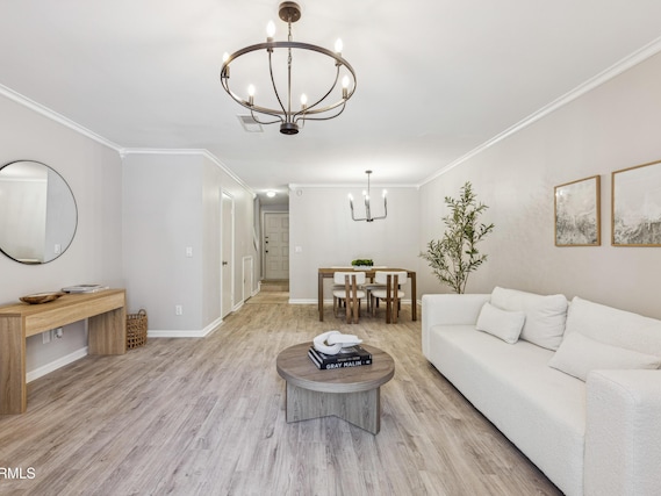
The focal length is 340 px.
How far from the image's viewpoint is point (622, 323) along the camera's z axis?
2.03 meters

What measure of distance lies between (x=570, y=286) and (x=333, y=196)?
14.8ft

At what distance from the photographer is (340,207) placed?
22.3 feet

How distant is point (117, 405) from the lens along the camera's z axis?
2.44 metres

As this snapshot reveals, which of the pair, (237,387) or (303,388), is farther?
(237,387)

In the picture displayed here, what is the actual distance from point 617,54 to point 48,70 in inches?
151

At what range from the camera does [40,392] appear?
8.63 feet

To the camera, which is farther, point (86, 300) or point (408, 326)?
point (408, 326)

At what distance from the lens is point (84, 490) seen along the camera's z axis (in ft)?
5.19

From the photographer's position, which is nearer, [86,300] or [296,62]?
[296,62]

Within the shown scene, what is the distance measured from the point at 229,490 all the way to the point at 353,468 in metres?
0.64

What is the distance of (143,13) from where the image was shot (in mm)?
1763

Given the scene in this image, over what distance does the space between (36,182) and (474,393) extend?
3.95m

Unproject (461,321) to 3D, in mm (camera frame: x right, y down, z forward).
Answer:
(1213, 680, 3230)

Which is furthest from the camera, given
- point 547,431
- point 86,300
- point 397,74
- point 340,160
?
point 340,160

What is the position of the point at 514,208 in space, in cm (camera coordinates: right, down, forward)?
(192, -42, 368)

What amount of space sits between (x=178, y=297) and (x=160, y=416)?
2.13 meters

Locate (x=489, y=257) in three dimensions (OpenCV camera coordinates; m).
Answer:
(1.89, 0.11, 4.16)

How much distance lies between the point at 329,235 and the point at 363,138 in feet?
10.0

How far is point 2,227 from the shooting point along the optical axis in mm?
2584

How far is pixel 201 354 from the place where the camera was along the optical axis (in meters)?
3.61

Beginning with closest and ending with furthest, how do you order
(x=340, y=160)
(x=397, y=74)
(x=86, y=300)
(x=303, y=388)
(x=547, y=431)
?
(x=547, y=431), (x=303, y=388), (x=397, y=74), (x=86, y=300), (x=340, y=160)

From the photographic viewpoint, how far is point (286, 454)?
75.1 inches
